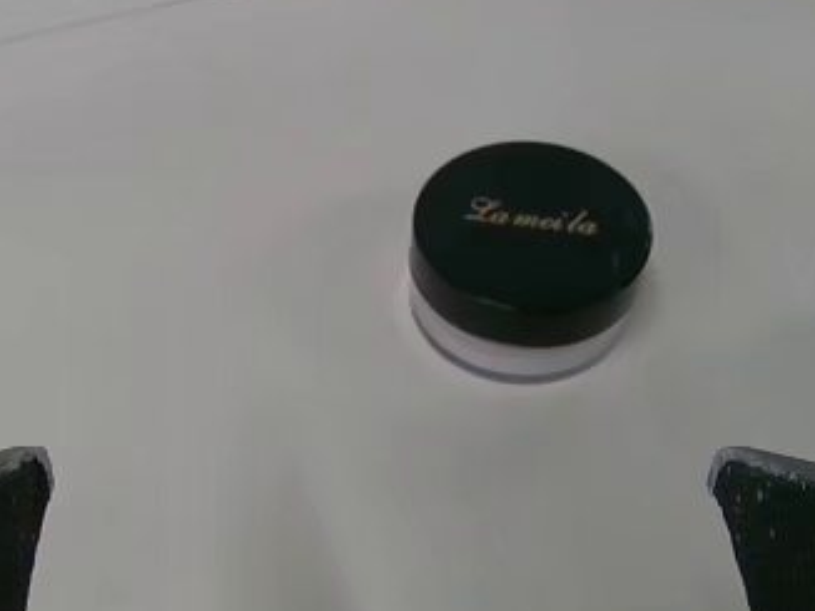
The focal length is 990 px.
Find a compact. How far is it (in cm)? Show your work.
Pixel: (532, 233)
Edges: (484, 375), (559, 148)
Size in pixels = √((559 − 484)² + (375 − 148)²) = 239 px
Real size ≈ 5.5 cm
Distance = focal length × real size / size in pixels = 990 × 5.5 / 239 = 22.8 cm
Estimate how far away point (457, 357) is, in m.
0.221
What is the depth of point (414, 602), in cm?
19.3
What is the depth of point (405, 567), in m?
0.198
